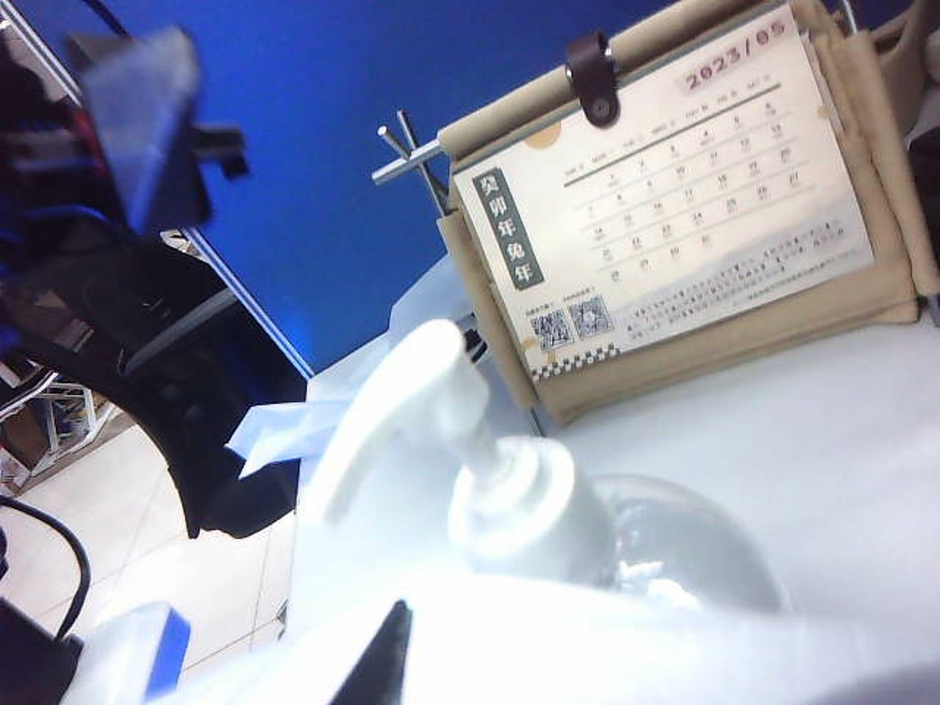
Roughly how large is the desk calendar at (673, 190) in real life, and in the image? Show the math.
True size ~ 16.2 cm
Opposite edges: (487, 262), (839, 128)
Size in the image = sqrt((839 - 487)**2 + (262 - 128)**2) = 377 px
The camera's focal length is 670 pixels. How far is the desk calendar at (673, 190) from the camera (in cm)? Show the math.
Depth = focal length * true size / size in the image = 670 * 16.2 / 377 = 28.8 cm
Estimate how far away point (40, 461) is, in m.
2.883
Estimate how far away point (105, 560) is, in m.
2.000
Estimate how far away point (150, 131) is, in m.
0.175
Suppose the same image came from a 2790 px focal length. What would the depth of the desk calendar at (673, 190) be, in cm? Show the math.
Depth = focal length * true size / size in the image = 2790 * 16.2 / 377 = 119.9 cm
